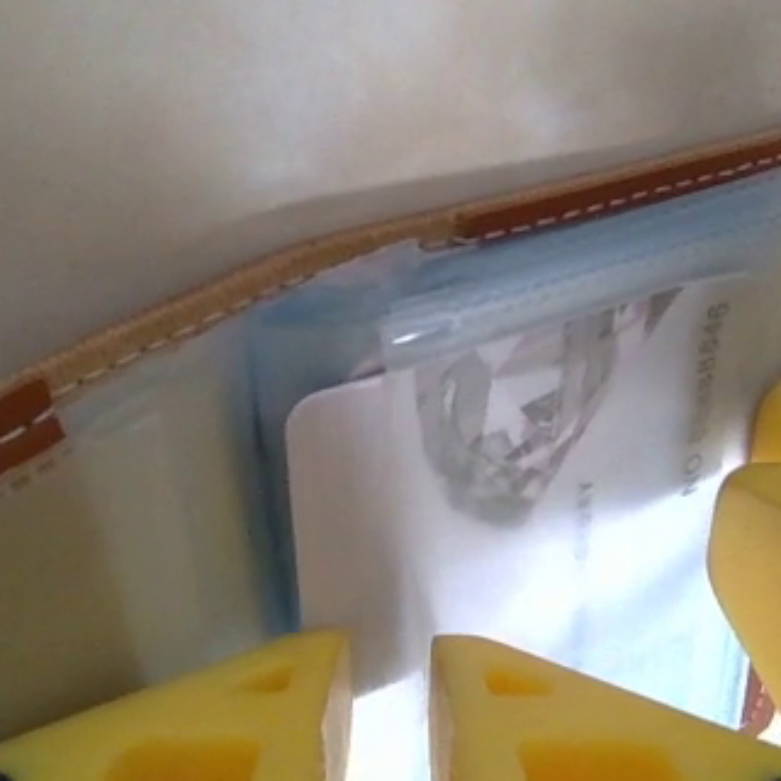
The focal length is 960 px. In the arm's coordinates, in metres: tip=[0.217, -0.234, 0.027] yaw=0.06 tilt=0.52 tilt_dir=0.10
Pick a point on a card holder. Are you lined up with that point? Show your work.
Card holder: at (52, 551)
Going straight down, the gripper lands at: (379, 666)
Error right in the image ~ -0.028 m
Error up in the image ~ 0.021 m
Image right, in the arm's axes = (cos(yaw), sin(yaw)) = (cos(0.06), sin(0.06)) = (0.998, 0.060)
Image up, in the arm's axes = (-sin(yaw), cos(yaw)) = (-0.060, 0.998)
Move = error right * image right + error up * image up = -0.028 * (0.998, 0.060) + 0.021 * (-0.060, 0.998) = (-0.029, 0.019) m
Goal = tip + move = (0.217, -0.234) + (-0.029, 0.019) = (0.188, -0.215) m
Length of the move = sqrt((-0.029)**2 + 0.019**2) = 0.035 m
Lined up (within 0.02 m)? 0.035 >= 0.02, so no
